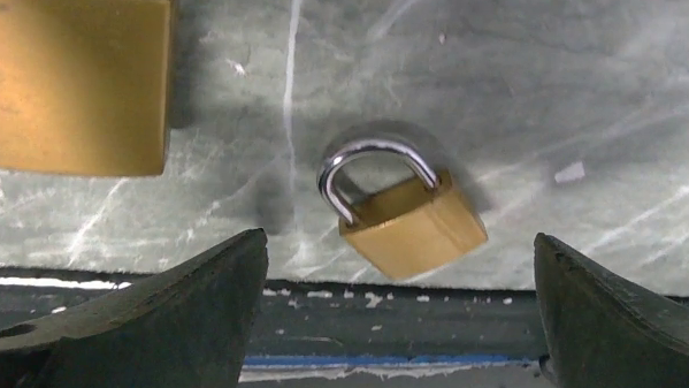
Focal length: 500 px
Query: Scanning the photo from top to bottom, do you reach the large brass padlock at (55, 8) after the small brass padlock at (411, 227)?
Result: no
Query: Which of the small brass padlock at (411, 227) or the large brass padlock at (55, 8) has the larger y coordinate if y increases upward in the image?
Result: the large brass padlock
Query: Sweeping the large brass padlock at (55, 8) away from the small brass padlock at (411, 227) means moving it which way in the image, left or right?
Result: left
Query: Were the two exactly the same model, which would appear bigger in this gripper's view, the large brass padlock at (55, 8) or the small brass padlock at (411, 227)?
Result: the large brass padlock
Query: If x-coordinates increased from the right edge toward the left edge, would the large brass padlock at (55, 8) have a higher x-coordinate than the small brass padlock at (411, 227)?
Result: yes
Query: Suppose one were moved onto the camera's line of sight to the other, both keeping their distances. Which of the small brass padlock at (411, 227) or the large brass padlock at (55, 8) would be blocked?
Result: the small brass padlock
